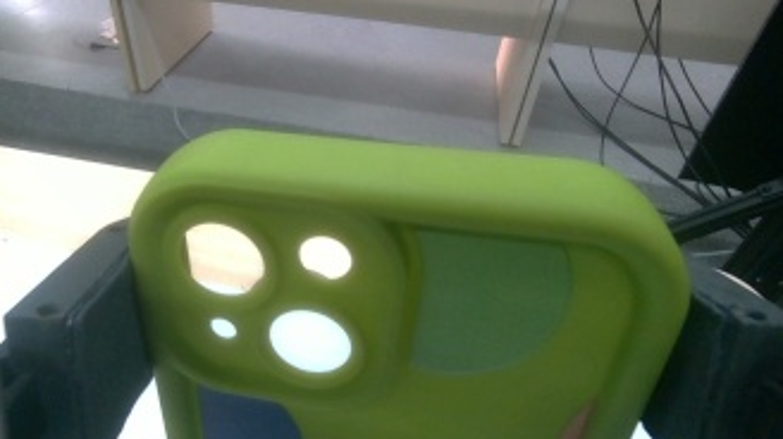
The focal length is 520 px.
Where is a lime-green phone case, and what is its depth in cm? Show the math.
Location: (430, 359)
Opposite edges: (144, 311), (683, 311)
Size in pixels = 683 - 144 = 539 px
Real size: about 7.8 cm
Depth = focal length * real size / size in pixels = 520 * 7.8 / 539 = 7.5 cm
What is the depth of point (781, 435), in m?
0.07
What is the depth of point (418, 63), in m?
1.94
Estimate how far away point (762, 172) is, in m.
1.08
